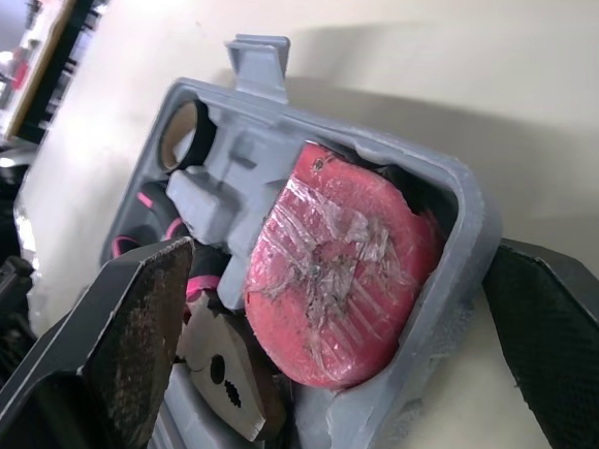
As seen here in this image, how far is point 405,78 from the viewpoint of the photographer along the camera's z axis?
12.1 centimetres

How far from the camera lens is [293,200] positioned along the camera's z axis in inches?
4.64

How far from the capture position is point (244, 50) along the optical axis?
142mm

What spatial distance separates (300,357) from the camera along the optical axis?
0.333 feet

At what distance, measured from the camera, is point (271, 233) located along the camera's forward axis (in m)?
0.120

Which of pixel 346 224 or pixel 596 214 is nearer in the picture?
pixel 596 214

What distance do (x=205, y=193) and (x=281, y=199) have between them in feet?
0.199

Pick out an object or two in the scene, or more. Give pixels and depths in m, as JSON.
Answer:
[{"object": "pink tape measure", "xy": [339, 265], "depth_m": 0.101}]

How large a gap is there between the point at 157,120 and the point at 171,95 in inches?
0.63

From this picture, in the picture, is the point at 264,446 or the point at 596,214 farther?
the point at 264,446

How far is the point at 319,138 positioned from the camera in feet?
0.412

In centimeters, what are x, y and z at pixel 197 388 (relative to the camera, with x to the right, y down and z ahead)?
(-3.5, 5.6, 13.6)

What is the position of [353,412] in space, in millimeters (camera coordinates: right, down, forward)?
(12, 42, 90)

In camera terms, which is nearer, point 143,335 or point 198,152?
point 143,335

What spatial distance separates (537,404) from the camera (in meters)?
0.075

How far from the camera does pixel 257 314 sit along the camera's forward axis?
0.118 metres

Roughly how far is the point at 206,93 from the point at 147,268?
0.136 m

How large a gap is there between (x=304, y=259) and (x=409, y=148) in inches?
1.59
